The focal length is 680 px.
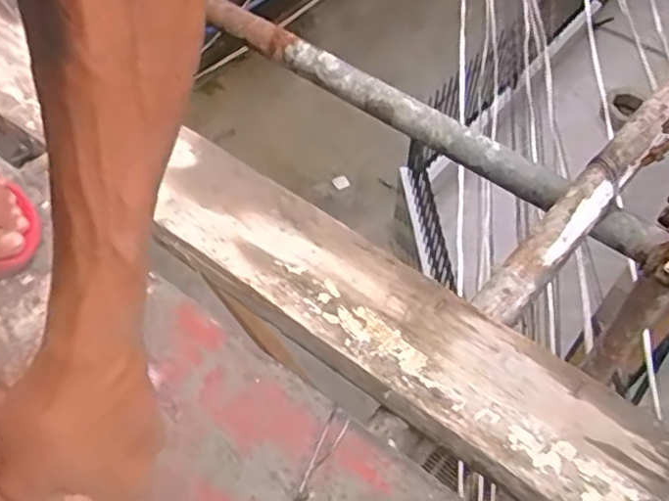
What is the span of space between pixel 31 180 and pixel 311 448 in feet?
1.255

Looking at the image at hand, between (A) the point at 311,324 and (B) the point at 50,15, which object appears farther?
(A) the point at 311,324

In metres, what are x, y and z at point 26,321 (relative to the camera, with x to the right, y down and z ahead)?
(-0.260, 0.060, 0.578)

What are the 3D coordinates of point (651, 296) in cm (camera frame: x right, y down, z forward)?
(43.5, 6.4, 93.2)

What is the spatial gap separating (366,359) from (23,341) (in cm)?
28.7

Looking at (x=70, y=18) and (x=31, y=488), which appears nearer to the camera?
(x=70, y=18)

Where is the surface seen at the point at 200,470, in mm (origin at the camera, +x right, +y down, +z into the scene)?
(-99, 163, 505)

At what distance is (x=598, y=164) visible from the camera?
2.610ft

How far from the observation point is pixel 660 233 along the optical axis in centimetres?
78.5

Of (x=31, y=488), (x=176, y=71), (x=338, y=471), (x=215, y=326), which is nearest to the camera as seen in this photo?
(x=176, y=71)

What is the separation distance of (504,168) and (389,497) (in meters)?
0.496

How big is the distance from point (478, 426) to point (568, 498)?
8.3cm

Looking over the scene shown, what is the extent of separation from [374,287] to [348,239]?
59mm

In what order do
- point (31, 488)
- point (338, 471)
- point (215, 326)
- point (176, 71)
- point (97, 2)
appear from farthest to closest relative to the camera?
point (215, 326) → point (338, 471) → point (31, 488) → point (176, 71) → point (97, 2)

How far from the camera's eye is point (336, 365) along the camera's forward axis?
0.598m

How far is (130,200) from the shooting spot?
0.868 ft

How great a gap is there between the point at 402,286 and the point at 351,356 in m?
0.087

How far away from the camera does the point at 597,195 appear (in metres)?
0.769

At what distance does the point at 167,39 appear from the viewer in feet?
0.819

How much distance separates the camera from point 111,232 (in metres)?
0.264

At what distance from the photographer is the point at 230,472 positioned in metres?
0.505

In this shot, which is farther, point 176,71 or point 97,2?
point 176,71

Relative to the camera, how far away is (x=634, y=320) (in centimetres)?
101.3
